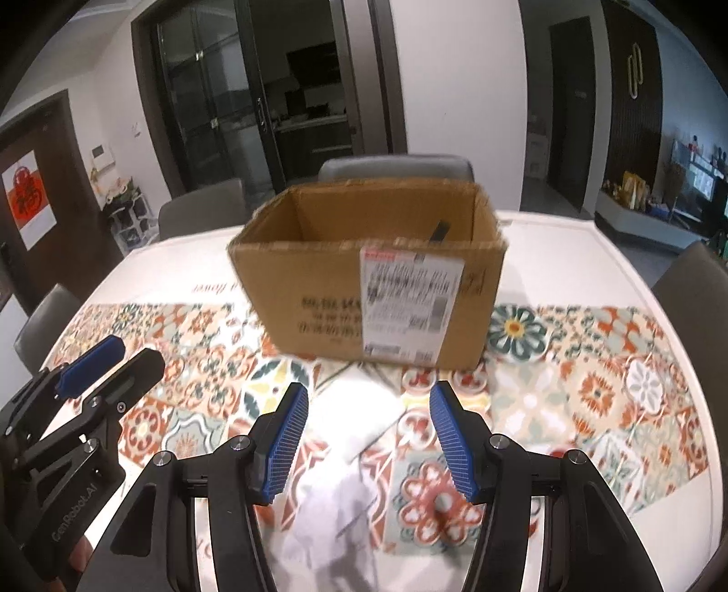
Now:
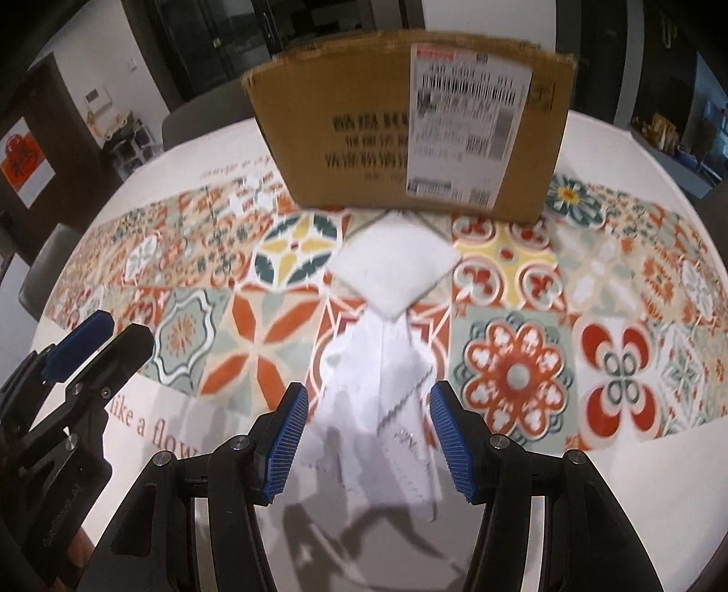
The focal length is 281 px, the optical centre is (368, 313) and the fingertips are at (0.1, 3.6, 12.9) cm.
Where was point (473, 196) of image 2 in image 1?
[418, 356]
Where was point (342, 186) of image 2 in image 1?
[312, 344]
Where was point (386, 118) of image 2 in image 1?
[343, 301]
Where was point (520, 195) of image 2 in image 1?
[459, 351]
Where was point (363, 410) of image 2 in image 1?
[326, 524]
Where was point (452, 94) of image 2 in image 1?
[395, 287]
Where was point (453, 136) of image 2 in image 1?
[398, 316]
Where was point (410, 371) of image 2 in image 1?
[360, 499]
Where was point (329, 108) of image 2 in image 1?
[297, 290]
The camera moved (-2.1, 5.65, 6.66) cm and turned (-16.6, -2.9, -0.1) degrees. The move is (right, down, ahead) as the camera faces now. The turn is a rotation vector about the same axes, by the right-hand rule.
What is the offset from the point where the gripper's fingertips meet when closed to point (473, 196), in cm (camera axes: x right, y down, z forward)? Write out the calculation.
In image 1: (418, 356)
Lens distortion: too large to triangulate
Depth ≈ 19.9 cm
Right of the camera ≈ 8.4 cm
Down from the camera ≈ -9.3 cm
From the fingertips = (right, down, depth) − fingertips = (8.4, -9.3, 19.9) − (0.1, 3.6, 12.9) = (8.3, -12.9, 7.0) cm
Between the fingers? no
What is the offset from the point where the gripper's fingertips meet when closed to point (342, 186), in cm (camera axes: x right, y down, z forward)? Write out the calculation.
In image 1: (312, 344)
Lens distortion: too large to triangulate
Depth ≈ 22.5 cm
Right of the camera ≈ -2.2 cm
Down from the camera ≈ -11.0 cm
From the fingertips = (right, down, depth) − fingertips = (-2.2, -11.0, 22.5) − (0.1, 3.6, 12.9) = (-2.3, -14.6, 9.6) cm
Between the fingers? no
